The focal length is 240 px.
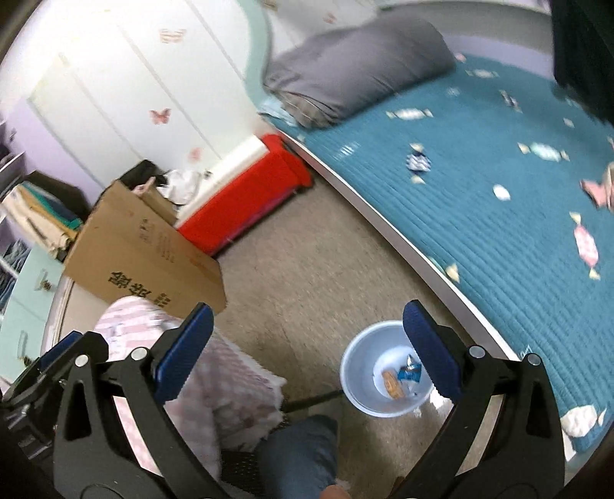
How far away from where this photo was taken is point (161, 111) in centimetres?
105.1

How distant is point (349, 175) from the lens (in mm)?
680

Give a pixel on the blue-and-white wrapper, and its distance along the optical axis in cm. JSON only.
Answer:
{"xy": [418, 163], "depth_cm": 57.2}

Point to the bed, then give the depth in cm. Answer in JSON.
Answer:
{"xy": [499, 215], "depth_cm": 37.9}

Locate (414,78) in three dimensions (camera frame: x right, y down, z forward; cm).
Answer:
(45.9, -68.2, 78.3)

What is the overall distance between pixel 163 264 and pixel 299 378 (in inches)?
29.56

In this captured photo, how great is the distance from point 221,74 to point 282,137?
1.814ft

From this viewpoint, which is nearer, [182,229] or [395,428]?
[395,428]

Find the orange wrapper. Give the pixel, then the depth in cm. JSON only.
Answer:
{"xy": [392, 382], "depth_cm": 61.9}

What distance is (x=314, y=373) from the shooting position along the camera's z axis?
2.580 ft

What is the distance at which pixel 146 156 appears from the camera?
1159mm

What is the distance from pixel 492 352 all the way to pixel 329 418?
19.83 inches

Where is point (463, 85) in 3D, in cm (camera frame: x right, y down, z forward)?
(66.0, -64.3, 68.9)

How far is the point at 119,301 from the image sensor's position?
1.130 ft

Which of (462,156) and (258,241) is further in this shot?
(258,241)

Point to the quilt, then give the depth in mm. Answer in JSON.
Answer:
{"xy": [357, 69], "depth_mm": 735}

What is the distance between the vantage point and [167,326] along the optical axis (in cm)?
24.0

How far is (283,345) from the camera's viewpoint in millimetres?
914

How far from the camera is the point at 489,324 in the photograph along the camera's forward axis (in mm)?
310

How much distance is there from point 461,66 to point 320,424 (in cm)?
157.3

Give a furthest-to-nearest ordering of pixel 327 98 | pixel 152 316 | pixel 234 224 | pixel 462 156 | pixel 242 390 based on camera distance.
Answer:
pixel 234 224 > pixel 327 98 > pixel 462 156 > pixel 242 390 > pixel 152 316
